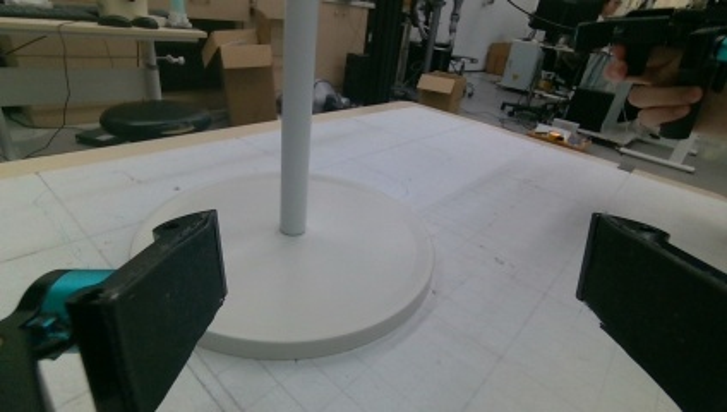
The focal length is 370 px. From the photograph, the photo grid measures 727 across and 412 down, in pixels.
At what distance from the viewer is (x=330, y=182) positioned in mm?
356

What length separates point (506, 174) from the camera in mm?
474

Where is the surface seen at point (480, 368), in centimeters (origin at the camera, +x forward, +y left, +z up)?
(20.1, -6.4, -8.8)

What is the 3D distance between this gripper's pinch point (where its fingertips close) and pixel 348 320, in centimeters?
10.9

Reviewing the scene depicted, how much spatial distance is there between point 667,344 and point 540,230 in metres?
0.306

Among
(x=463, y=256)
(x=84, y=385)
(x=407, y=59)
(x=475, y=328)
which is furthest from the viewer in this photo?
(x=407, y=59)

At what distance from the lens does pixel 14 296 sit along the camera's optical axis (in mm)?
205

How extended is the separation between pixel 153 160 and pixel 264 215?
17.6cm

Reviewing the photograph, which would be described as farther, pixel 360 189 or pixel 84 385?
pixel 360 189

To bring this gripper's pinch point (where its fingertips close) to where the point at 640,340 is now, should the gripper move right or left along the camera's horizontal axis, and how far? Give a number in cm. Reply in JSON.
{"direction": "right", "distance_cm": 4.3}

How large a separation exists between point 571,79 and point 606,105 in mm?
558

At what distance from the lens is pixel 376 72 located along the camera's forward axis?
8.894 ft

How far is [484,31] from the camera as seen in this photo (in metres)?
4.231

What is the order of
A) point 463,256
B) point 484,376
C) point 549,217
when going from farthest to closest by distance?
1. point 549,217
2. point 463,256
3. point 484,376

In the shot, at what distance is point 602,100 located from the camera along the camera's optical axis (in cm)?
321.2

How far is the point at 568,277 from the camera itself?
288 mm

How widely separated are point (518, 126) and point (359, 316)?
349.3 centimetres

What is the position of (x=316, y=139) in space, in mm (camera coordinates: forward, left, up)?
(501, 64, 89)

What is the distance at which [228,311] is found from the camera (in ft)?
0.657

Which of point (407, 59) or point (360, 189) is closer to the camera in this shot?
point (360, 189)

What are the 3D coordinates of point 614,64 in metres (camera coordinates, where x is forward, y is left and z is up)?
(0.344, -0.234, 0.132)

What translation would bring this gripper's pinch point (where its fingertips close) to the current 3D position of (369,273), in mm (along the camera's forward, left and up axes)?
(131, 6, -37)

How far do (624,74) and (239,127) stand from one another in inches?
17.46

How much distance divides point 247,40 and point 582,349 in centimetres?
245.8

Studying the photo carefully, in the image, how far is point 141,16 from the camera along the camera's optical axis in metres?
1.356

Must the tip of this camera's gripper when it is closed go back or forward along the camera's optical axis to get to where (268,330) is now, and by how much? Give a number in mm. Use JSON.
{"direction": "forward", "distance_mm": 79}

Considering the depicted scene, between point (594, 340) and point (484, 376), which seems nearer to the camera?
point (484, 376)
